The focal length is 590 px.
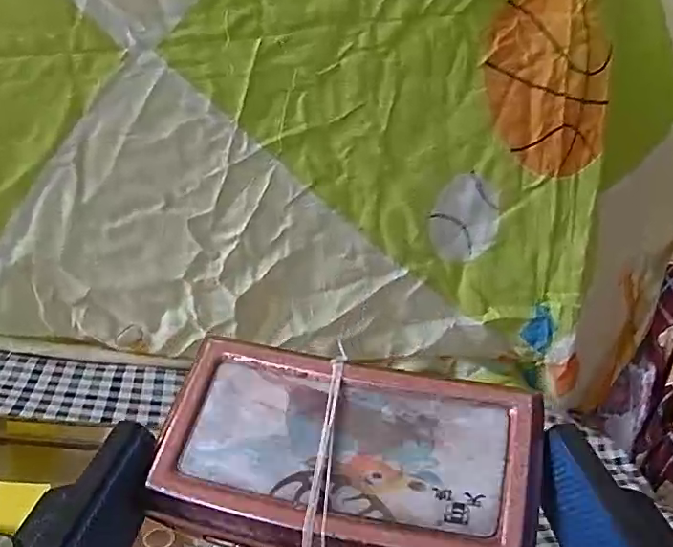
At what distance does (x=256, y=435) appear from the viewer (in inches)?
4.21

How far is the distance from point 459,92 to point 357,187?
10.5 centimetres

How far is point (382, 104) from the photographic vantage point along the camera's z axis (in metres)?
0.39

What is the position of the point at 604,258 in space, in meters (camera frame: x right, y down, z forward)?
(0.260, -0.014, 0.530)

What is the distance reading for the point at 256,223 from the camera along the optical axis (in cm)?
38.3

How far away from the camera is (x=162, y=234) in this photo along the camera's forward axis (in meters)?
0.36

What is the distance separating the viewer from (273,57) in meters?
0.36

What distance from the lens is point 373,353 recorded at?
1.444ft

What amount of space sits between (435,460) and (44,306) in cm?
32.8

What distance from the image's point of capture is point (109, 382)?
1.193 feet

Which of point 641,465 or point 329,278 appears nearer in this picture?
point 329,278

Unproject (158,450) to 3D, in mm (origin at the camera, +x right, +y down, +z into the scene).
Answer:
(-34, 34, 105)

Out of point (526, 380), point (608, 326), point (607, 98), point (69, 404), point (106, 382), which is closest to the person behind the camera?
point (69, 404)

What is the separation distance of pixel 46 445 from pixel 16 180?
177 millimetres

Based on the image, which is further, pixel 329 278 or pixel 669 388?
pixel 669 388

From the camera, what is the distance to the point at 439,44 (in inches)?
15.40

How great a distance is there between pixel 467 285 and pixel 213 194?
20.7 cm

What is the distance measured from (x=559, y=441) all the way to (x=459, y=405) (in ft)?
0.07

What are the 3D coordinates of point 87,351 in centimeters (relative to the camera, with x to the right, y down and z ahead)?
(-17.1, 5.3, 37.7)

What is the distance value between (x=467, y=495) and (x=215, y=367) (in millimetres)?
56

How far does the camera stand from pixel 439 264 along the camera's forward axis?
0.44 metres

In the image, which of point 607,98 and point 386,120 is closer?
point 386,120

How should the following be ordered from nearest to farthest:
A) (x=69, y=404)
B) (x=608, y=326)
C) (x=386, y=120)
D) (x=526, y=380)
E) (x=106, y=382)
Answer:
(x=69, y=404)
(x=106, y=382)
(x=386, y=120)
(x=526, y=380)
(x=608, y=326)
